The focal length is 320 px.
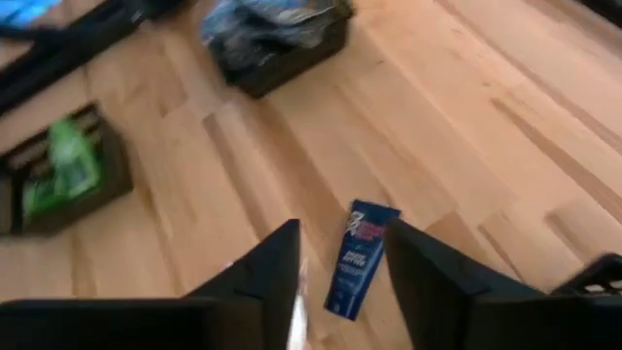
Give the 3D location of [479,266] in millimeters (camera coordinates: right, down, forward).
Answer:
(36, 20, 70)

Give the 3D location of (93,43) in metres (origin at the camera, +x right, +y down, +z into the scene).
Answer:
(-0.334, -0.196, 0.464)

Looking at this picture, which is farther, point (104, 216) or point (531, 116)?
point (104, 216)

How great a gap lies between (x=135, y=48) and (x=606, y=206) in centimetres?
58.8

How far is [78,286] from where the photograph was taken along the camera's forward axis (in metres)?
0.344

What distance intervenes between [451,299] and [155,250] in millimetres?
344

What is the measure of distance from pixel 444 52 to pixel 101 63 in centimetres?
48.2

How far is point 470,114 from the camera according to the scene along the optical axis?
1.013 ft

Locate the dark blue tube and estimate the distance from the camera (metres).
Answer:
(359, 260), 0.266 metres

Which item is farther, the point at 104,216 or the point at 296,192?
the point at 104,216

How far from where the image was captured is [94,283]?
0.341m

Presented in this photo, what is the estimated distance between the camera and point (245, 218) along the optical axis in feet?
1.070

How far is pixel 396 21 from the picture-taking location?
0.369 m

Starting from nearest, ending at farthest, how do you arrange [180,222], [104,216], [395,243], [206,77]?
[395,243], [180,222], [104,216], [206,77]

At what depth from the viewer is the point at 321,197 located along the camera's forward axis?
315mm

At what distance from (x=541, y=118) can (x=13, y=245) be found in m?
0.609

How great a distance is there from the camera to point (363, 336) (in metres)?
0.263

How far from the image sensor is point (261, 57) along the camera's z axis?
336 mm
